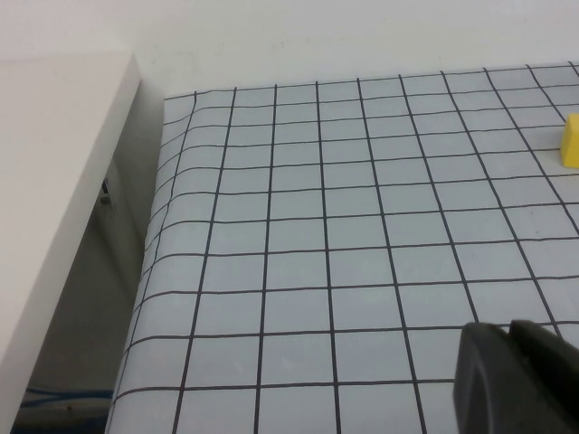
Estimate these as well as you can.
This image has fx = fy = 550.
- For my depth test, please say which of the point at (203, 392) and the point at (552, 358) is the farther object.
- the point at (203, 392)
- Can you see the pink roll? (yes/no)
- no
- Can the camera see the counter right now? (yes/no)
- yes
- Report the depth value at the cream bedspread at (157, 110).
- can't see any cream bedspread
